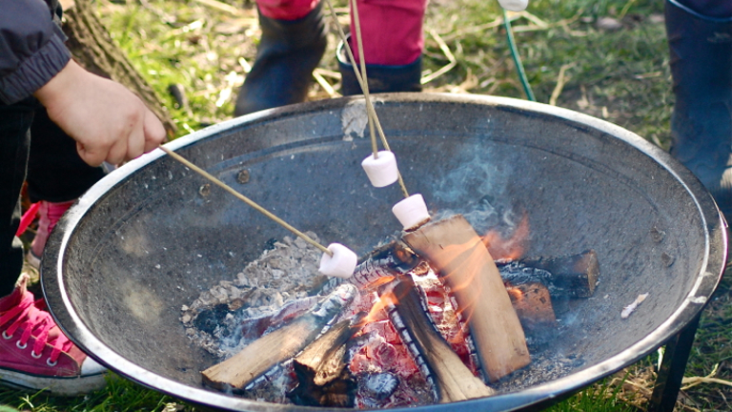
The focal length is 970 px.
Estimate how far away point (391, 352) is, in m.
0.841
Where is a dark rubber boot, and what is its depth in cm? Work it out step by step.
Pixel: (379, 76)
Opposite edges: (340, 73), (420, 78)
Apparent size = √((420 − 340)² + (78 − 73)²) = 80 px
Actual size ≈ 9.1 cm
Depth = focal length × actual size ÷ apparent size = 970 × 9.1 ÷ 80 = 110.3 cm
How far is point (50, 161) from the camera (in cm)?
103.9
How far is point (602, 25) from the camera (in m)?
1.617
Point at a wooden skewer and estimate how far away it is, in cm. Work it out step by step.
Pixel: (246, 199)
Opposite edges: (160, 146), (332, 255)
Apparent size = √((332 − 160)² + (255 − 146)²) = 204 px
Actual size ≈ 17.0 cm
Depth = focal length × actual size ÷ apparent size = 970 × 17.0 ÷ 204 = 80.8 cm
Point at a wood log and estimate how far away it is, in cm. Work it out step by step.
Pixel: (475, 293)
Opposite edges: (437, 222), (517, 369)
Apparent size = √((517 − 437)² + (369 − 222)²) = 167 px
Actual size ≈ 14.3 cm
Depth = focal length × actual size ÷ apparent size = 970 × 14.3 ÷ 167 = 83.1 cm
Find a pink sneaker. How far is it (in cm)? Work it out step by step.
Pixel: (46, 228)
Opposite edges: (30, 263), (58, 202)
Apparent size = √((58 − 30)² + (263 − 202)²) = 67 px
Actual size ≈ 7.7 cm
Depth = focal length × actual size ÷ apparent size = 970 × 7.7 ÷ 67 = 111.5 cm
